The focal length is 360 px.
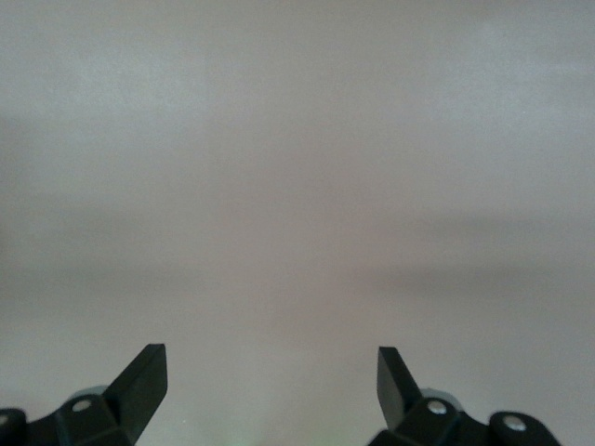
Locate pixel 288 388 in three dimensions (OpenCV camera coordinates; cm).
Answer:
(-1.8, 25.8, 56.3)

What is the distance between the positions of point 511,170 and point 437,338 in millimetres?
262

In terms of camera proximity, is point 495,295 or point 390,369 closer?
point 390,369

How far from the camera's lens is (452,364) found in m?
0.54

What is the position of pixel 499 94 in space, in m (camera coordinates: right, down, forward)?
(0.260, -0.169, 0.463)

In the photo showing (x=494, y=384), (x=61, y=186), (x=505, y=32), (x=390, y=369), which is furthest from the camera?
(x=494, y=384)

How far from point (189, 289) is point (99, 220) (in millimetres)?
163

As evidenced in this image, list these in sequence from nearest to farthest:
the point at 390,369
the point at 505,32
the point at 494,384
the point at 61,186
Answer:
the point at 390,369 < the point at 505,32 < the point at 61,186 < the point at 494,384

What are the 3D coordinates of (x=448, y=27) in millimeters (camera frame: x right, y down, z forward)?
(187, -248, 449)

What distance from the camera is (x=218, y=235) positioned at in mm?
515

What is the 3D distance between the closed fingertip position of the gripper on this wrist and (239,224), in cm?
36.0

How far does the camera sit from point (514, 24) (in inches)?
17.53

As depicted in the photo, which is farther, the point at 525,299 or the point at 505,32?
the point at 525,299

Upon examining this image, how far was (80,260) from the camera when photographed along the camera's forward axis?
1.738 ft

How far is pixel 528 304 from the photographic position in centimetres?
51.9

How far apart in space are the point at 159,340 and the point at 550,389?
60.4cm

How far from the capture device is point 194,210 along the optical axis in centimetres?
50.9

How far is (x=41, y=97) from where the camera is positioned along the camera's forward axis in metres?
0.48

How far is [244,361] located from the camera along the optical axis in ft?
1.82

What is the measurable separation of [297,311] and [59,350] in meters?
0.38

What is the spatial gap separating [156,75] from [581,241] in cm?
62.5

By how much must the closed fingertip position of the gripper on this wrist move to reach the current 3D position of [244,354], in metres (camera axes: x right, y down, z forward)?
(-0.074, 0.140, 0.388)

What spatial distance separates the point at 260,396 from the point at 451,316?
31.9 cm

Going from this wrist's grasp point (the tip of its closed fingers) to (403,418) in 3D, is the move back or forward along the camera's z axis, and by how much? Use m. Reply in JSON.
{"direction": "back", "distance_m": 0.058}

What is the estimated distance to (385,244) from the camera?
50.8 cm

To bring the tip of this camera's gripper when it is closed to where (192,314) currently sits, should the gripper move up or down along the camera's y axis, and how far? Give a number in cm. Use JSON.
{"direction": "down", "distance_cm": 7.6}
